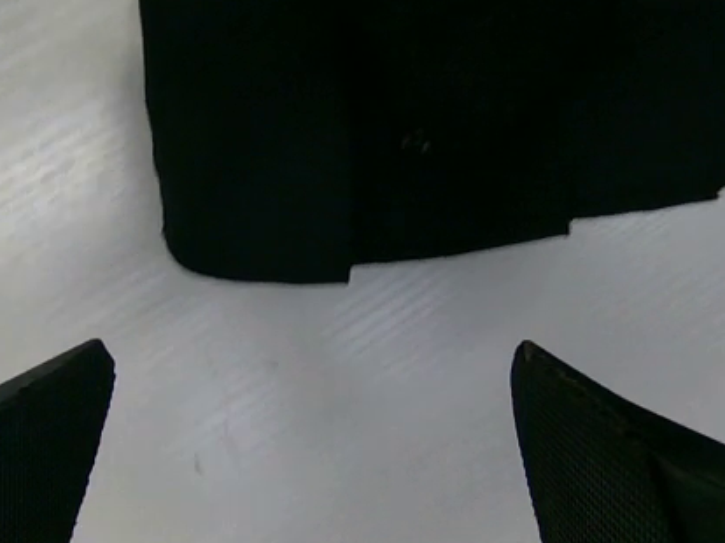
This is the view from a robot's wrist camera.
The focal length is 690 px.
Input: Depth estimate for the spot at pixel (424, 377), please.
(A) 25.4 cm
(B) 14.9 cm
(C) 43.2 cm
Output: (A) 25.4 cm
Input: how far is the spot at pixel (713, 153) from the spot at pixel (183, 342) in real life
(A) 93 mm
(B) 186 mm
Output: (B) 186 mm
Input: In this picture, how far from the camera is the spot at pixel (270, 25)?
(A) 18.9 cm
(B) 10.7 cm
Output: (A) 18.9 cm
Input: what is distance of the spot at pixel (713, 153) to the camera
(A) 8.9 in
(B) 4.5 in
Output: (A) 8.9 in
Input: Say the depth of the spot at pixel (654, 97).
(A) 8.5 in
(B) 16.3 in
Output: (A) 8.5 in
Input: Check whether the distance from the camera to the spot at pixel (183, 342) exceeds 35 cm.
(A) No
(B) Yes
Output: (A) No
